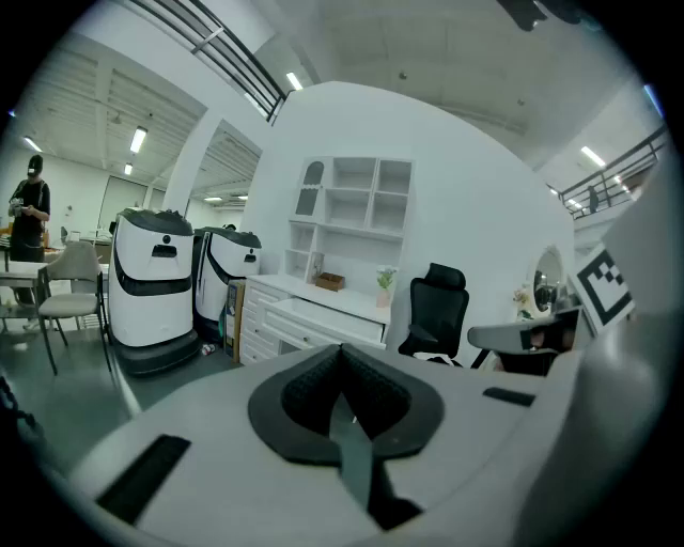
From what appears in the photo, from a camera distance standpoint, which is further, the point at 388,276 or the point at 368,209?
the point at 368,209

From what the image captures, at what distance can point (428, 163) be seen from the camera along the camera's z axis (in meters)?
1.244

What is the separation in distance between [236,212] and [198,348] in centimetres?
500.8

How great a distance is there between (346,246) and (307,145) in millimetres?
1352

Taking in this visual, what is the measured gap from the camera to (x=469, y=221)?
1.137m

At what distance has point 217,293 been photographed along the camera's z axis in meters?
1.207

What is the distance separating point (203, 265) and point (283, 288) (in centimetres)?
91.9

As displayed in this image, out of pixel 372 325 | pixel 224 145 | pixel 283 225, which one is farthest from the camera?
pixel 224 145

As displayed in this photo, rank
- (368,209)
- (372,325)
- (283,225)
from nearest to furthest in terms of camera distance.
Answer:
(372,325) → (368,209) → (283,225)

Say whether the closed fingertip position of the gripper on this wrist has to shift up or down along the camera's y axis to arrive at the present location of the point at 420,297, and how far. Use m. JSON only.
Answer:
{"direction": "down", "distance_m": 0.151}

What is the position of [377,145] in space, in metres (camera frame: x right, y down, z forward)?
(0.382, -1.274, 1.379)

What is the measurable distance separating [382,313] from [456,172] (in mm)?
1451

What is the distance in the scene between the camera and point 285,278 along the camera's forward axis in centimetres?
132.7

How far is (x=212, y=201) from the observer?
14.887 ft

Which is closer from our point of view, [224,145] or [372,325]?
[372,325]

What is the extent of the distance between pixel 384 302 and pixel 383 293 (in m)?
0.064

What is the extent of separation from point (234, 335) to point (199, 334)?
1.797ft

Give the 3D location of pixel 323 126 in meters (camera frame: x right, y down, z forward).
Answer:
(-0.205, -1.751, 1.565)

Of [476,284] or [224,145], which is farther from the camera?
[224,145]

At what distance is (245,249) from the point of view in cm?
135.8

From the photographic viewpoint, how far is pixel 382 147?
53.85 inches

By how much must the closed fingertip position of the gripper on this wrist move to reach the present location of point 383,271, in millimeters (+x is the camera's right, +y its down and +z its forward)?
(269, -45, 909)

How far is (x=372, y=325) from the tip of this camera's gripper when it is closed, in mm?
768

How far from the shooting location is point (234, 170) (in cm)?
274.0

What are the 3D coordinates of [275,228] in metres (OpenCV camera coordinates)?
(-0.731, -0.479, 1.710)

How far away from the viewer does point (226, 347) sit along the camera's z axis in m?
1.124

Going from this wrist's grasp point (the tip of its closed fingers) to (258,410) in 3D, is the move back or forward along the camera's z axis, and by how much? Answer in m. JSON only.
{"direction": "back", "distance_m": 0.066}
